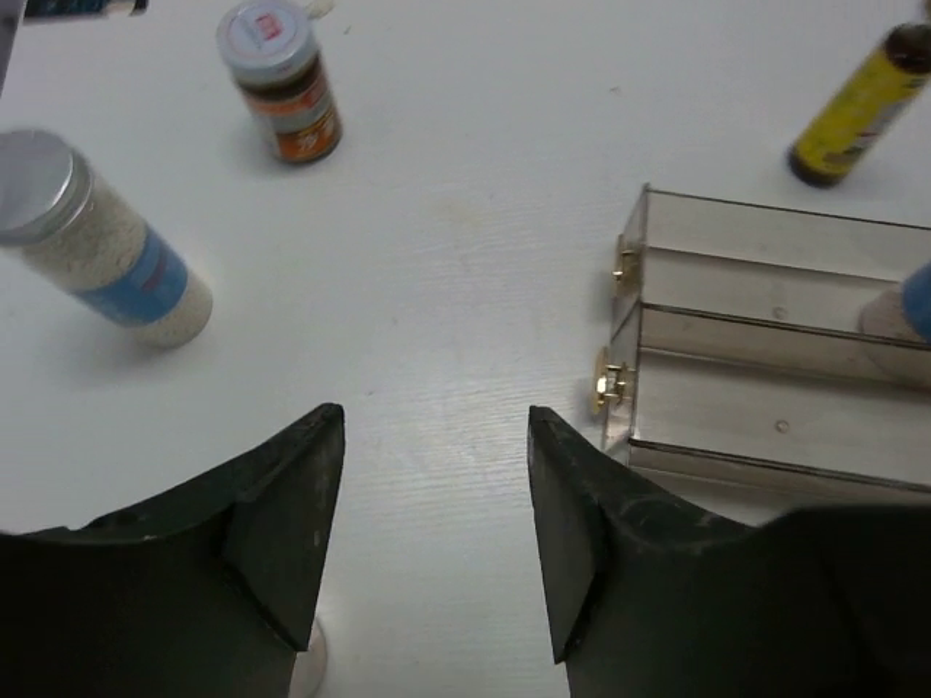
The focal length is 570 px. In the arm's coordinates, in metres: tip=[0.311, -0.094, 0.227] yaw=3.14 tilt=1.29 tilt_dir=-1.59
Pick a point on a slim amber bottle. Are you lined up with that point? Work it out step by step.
Slim amber bottle: at (893, 73)
Where the gripper would land if lowered straight down: (438, 519)
Error right in the picture ≈ 0.262 m
Error up in the picture ≈ 0.236 m
Picture right, in the arm's axes = (cos(yaw), sin(yaw)) = (cos(3.14), sin(3.14)) = (-1.000, 0.002)
Picture up, in the arm's axes = (-sin(yaw), cos(yaw)) = (-0.002, -1.000)
Move = error right × picture right + error up × picture up = 0.262 × (-1.000, 0.002) + 0.236 × (-0.002, -1.000) = (-0.262, -0.235) m
Goal = tip + move = (0.311, -0.094) + (-0.262, -0.235) = (0.049, -0.329) m
Distance to move = √((-0.262)² + (-0.235)²) = 0.352 m
Lined up (within 0.02 m)? 0.352 ≥ 0.02, so no
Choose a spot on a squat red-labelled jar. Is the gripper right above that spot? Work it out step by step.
Squat red-labelled jar: at (266, 42)
Where the gripper would land if lowered straight down: (438, 519)
Error right in the picture ≈ -0.109 m
Error up in the picture ≈ 0.274 m
Picture right, in the arm's axes = (cos(yaw), sin(yaw)) = (cos(3.14), sin(3.14)) = (-1.000, 0.002)
Picture up, in the arm's axes = (-sin(yaw), cos(yaw)) = (-0.002, -1.000)
Move = error right × picture right + error up × picture up = -0.109 × (-1.000, 0.002) + 0.274 × (-0.002, -1.000) = (0.108, -0.274) m
Goal = tip + move = (0.311, -0.094) + (0.108, -0.274) = (0.419, -0.368) m
Distance to move = √(0.108² + (-0.274)²) = 0.295 m
Lined up (within 0.02 m)? 0.295 ≥ 0.02, so no
